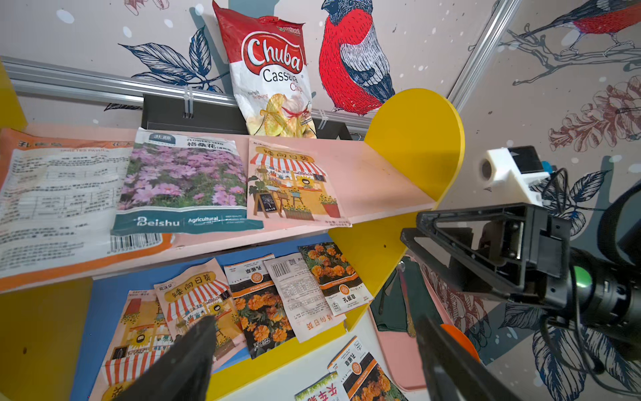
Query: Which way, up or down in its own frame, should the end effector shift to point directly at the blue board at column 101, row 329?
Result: down
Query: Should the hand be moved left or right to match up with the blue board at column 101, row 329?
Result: left
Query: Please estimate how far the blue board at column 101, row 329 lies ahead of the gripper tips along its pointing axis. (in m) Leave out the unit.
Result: 0.153
